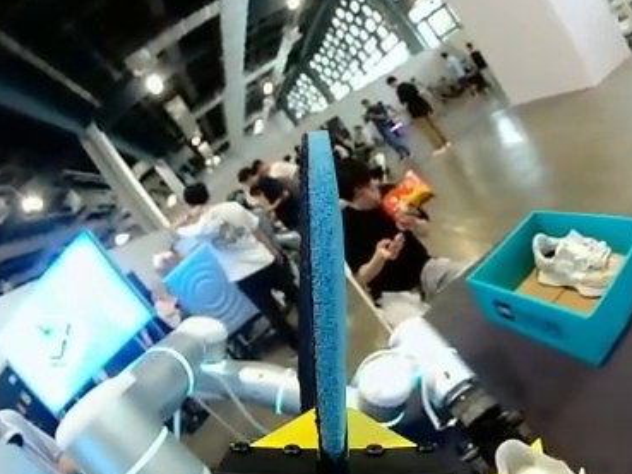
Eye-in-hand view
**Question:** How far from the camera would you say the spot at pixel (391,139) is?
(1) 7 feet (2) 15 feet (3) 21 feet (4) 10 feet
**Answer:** (3)

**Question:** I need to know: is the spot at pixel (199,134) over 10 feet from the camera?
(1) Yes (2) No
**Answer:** (1)

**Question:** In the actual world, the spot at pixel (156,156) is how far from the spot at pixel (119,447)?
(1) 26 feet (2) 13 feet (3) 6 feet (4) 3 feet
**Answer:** (1)

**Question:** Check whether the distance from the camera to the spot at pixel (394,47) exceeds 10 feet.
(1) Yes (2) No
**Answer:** (1)

